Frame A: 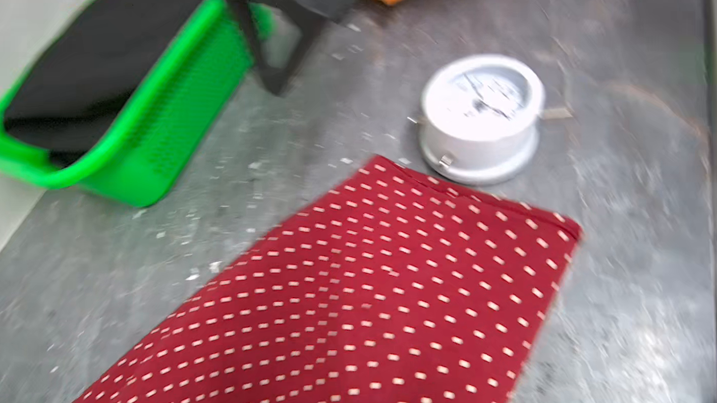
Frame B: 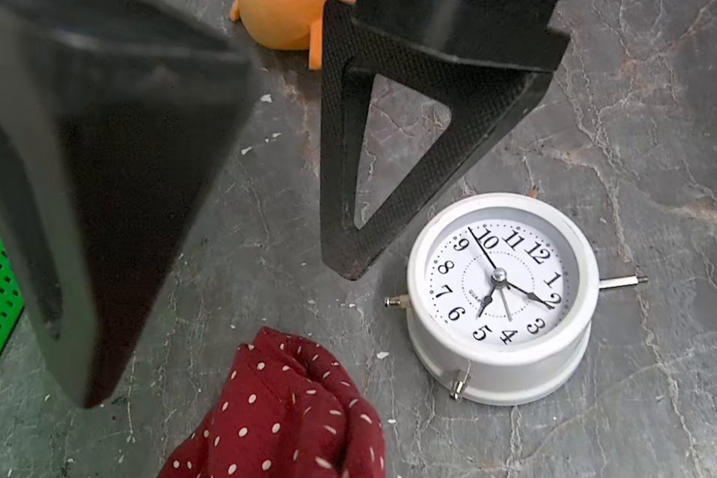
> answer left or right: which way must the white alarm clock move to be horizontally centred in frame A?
left
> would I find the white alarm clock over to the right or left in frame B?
right
